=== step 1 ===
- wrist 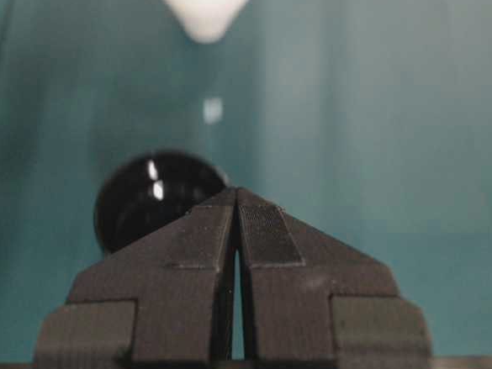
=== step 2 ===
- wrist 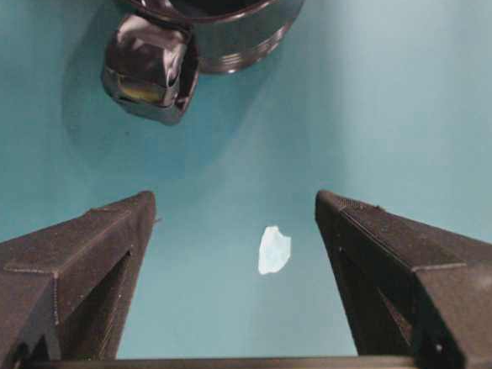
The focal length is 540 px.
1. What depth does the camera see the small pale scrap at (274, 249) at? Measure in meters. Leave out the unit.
0.204
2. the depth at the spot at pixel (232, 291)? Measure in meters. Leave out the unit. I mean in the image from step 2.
0.203
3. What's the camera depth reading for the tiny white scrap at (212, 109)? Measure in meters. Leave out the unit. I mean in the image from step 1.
0.360
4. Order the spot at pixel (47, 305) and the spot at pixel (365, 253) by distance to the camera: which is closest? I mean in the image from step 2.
spot at pixel (47, 305)
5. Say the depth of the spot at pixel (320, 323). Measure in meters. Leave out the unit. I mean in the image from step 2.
0.203
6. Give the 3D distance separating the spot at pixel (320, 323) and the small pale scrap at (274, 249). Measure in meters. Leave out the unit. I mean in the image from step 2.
0.032
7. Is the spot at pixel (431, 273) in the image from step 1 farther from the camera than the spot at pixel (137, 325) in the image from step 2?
yes
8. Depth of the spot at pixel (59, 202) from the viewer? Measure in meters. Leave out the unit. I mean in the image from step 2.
0.205
